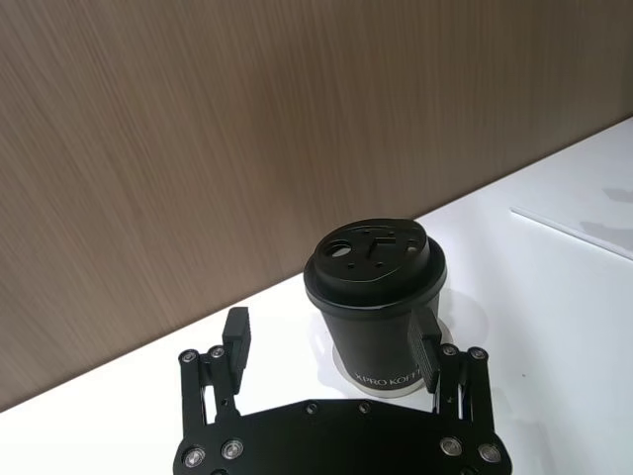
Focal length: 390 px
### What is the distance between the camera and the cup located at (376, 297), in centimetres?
The depth is 21.1 cm.

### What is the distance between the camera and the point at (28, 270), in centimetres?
The depth is 30.8 cm.

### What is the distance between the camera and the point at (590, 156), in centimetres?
The depth is 50.5 cm.

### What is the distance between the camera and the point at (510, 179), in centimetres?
The depth is 49.3 cm.

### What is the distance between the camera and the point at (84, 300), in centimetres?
The depth is 33.6 cm.

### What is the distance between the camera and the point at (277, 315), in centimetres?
The depth is 37.4 cm.

